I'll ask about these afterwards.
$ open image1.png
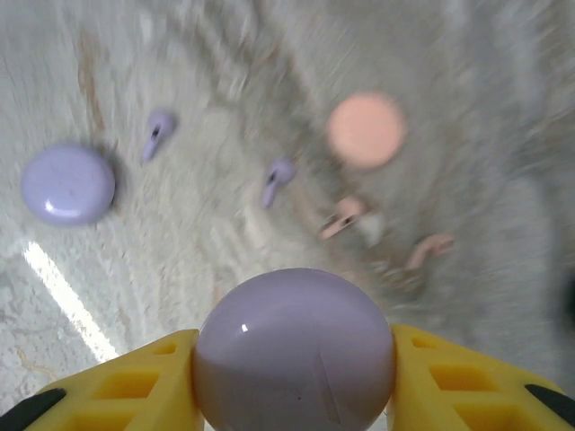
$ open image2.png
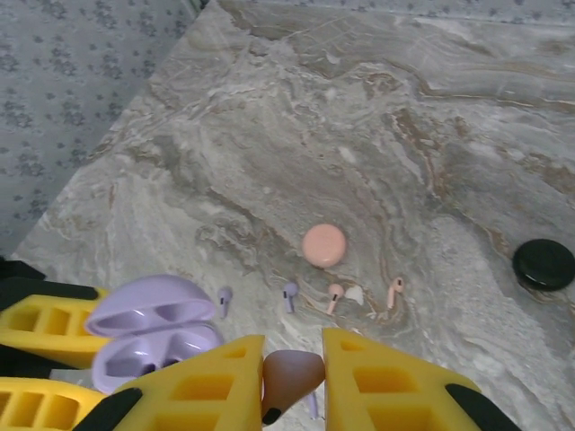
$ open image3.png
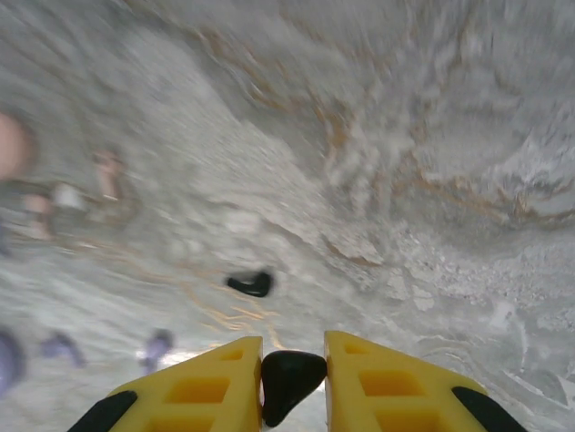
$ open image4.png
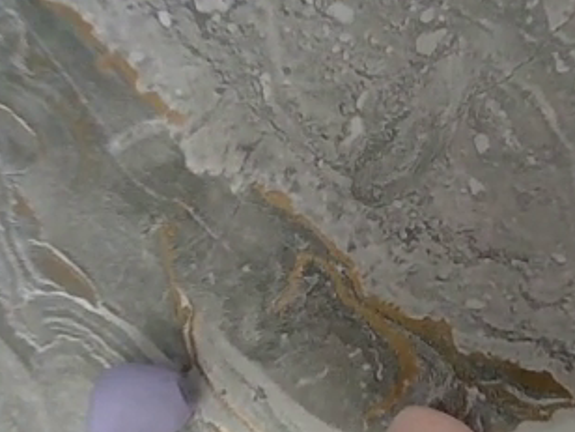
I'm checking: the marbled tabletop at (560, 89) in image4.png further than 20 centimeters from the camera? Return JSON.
{"result": false}

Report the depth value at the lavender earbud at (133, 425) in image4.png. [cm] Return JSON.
{"result_cm": 12.5}

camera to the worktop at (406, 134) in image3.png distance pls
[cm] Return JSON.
{"result_cm": 21.7}

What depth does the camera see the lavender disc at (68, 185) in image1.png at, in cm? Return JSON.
{"result_cm": 19.9}

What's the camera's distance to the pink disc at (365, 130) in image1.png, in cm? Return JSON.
{"result_cm": 22.4}

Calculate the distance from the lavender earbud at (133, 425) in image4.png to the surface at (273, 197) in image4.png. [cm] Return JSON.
{"result_cm": 4.5}

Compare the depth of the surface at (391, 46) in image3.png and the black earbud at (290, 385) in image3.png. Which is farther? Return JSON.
{"result": "surface at (391, 46) in image3.png"}

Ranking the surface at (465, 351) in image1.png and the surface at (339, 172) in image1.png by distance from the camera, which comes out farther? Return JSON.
{"result": "surface at (339, 172) in image1.png"}

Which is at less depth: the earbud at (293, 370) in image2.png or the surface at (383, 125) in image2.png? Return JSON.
{"result": "earbud at (293, 370) in image2.png"}

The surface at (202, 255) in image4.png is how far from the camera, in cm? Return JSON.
{"result_cm": 13.2}

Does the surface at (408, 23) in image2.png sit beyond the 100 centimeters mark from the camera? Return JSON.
{"result": false}

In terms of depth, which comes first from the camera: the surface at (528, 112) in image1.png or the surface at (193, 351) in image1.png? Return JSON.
{"result": "surface at (193, 351) in image1.png"}

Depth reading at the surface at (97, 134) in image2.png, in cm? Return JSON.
{"result_cm": 68.4}

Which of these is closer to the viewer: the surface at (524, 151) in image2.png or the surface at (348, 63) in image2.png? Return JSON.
{"result": "surface at (524, 151) in image2.png"}

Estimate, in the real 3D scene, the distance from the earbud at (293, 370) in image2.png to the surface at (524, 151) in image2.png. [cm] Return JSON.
{"result_cm": 40.7}

